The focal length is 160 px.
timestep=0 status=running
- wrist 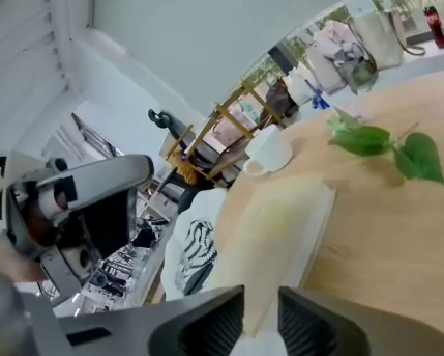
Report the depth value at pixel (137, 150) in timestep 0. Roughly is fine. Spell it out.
Two hundred eighty-one centimetres.
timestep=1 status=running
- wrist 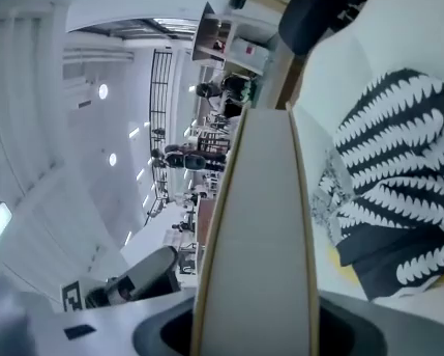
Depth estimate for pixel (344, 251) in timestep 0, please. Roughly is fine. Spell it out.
Thirteen centimetres.
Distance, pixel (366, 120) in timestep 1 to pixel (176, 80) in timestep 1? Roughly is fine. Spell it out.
Six hundred eighty-nine centimetres.
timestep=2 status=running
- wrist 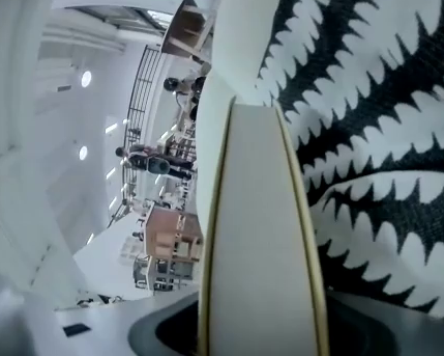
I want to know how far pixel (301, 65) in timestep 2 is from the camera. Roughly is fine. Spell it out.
Twelve centimetres.
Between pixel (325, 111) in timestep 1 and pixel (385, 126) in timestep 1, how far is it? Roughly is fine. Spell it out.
Eighteen centimetres.
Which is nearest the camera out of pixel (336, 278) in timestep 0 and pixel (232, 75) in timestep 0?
Pixel (336, 278) in timestep 0.
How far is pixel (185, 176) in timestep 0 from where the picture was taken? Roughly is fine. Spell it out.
One hundred thirty-eight centimetres.
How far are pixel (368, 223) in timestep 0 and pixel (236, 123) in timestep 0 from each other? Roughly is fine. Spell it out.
Sixty-two centimetres.
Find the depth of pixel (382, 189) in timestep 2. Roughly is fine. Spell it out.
Six centimetres.
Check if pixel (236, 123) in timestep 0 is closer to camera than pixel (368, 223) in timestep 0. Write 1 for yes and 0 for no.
0
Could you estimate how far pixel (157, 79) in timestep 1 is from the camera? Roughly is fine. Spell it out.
Five hundred eighty-three centimetres.
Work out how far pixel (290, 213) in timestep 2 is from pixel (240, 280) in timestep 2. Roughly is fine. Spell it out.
Four centimetres.
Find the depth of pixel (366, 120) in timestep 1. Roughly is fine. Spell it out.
Twenty-four centimetres.
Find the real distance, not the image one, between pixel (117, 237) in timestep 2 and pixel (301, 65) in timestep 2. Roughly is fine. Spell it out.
Six hundred forty-one centimetres.
